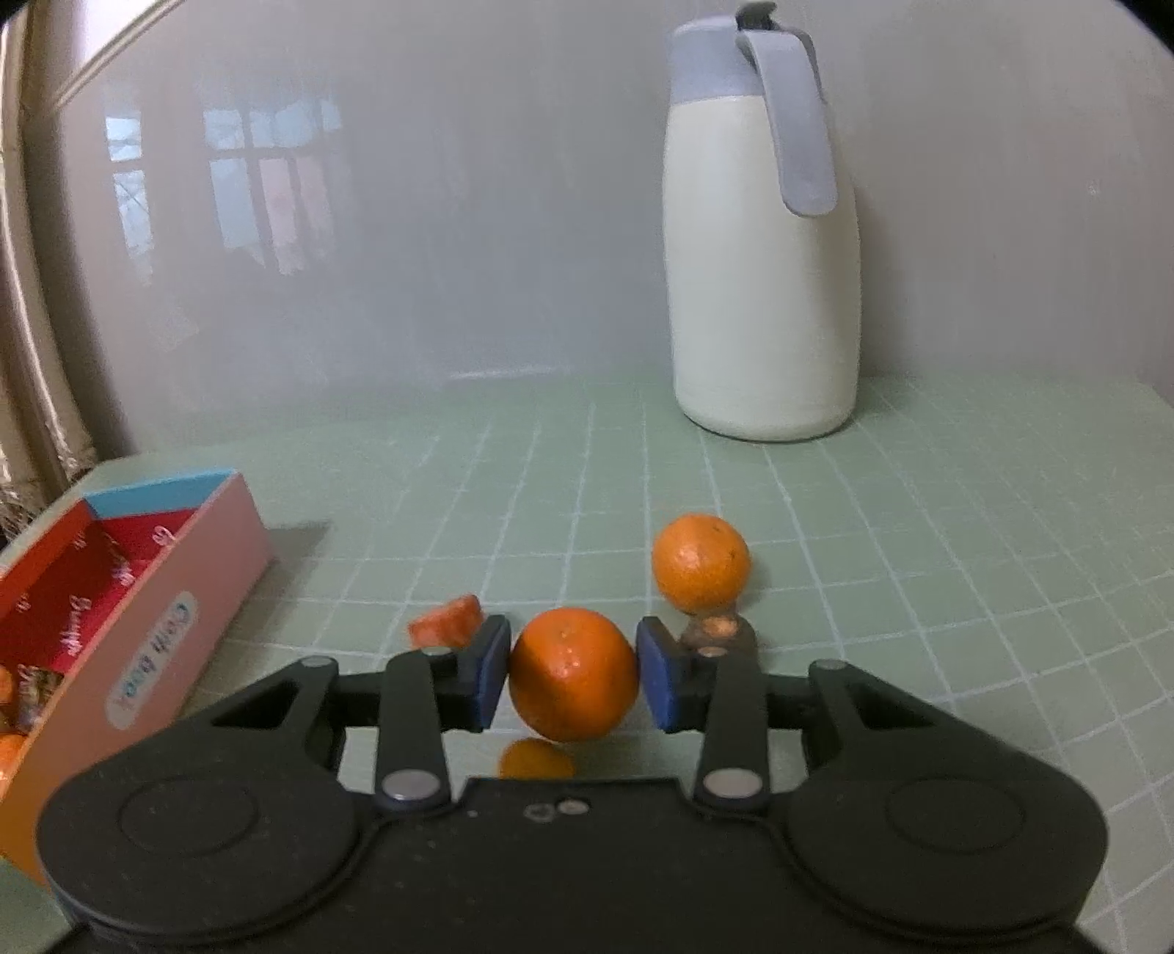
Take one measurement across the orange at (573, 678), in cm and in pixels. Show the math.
Real size ~ 3.2 cm
Edges: (573, 607), (573, 743)
Size in the image = 743 - 607 = 136 px
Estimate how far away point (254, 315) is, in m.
0.45
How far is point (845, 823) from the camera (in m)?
0.05
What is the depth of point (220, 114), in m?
0.34
